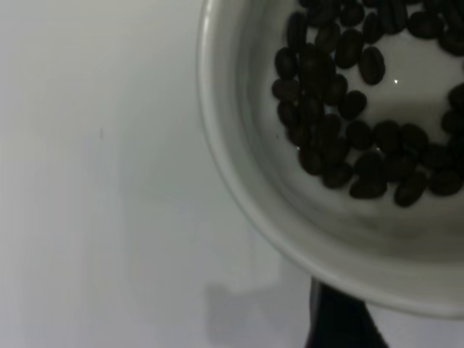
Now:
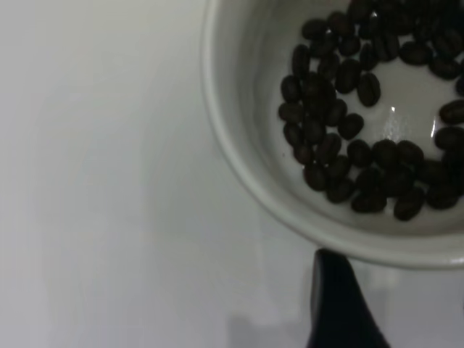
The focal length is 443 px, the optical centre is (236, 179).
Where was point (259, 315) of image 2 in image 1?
out of view
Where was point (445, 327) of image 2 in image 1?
out of view
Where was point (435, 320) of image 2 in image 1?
out of view
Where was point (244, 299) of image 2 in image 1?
out of view
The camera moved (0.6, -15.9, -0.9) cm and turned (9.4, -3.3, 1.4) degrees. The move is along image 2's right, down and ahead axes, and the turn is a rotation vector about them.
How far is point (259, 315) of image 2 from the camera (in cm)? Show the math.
In image 1: out of view, so can't triangulate
Depth: about 17.8 cm
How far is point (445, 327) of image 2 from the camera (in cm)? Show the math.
In image 1: out of view, so can't triangulate
Depth: about 15.9 cm
